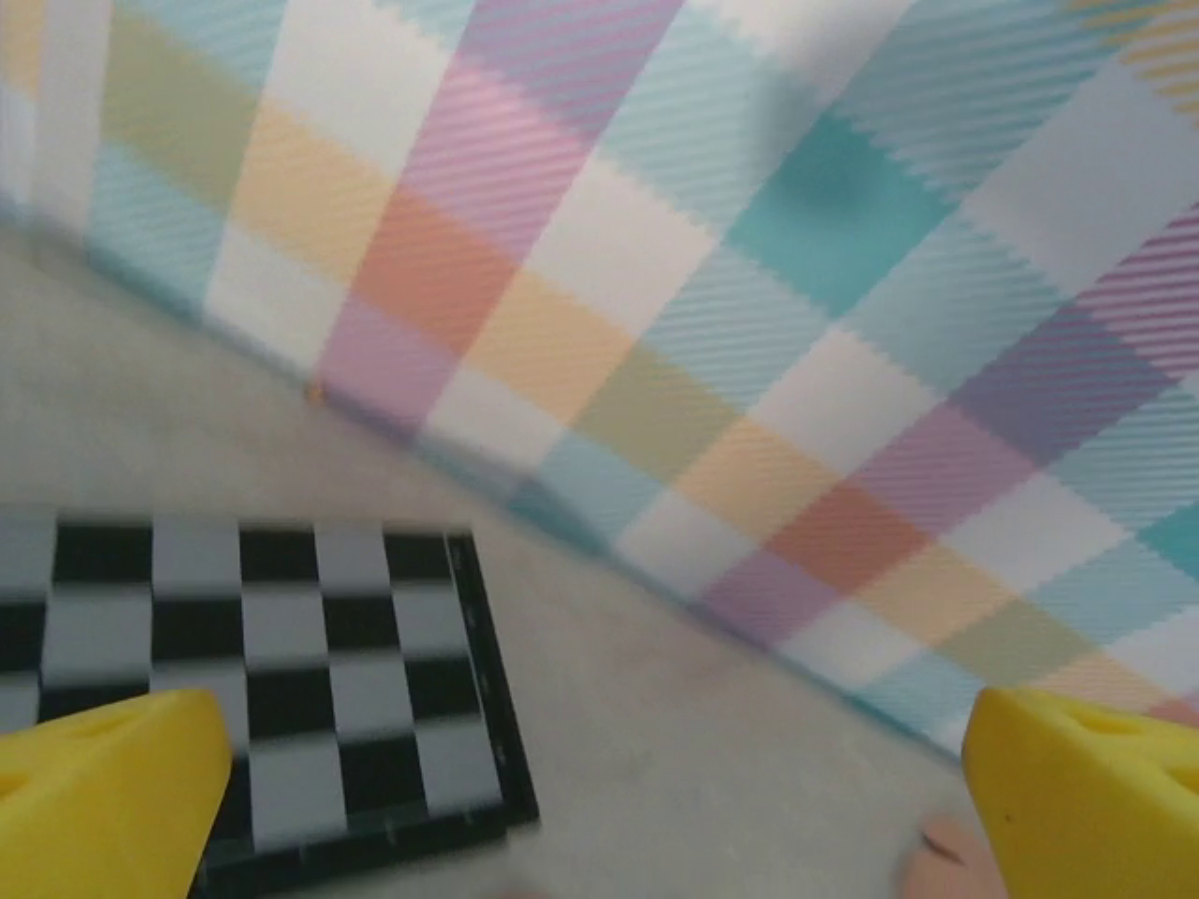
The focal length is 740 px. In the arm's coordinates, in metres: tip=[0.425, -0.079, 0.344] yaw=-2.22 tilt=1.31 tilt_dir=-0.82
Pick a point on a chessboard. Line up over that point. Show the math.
Chessboard: pixel (283, 656)
Where the gripper would land: below the picture
Offset right in the picture ≈ -0.002 m
Offset up in the picture ≈ 0.149 m
Picture right, in the arm's axes = (cos(yaw), sin(yaw)) = (cos(-2.22), sin(-2.22)) = (-0.605, -0.797)
Picture up, in the arm's axes = (-sin(yaw), cos(yaw)) = (0.797, -0.605)
Move = offset right * picture right + offset up * picture up = -0.002 * (-0.605, -0.797) + 0.149 * (0.797, -0.605) = (0.120, -0.089) m
New position = tip + move = (0.425, -0.079) + (0.120, -0.089) = (0.545, -0.168) m
Length of the move = sqrt(0.120^2 + (-0.089)^2) = 0.149 m
Lined up already (within 0.02 m)? 0.149 >= 0.02, so no
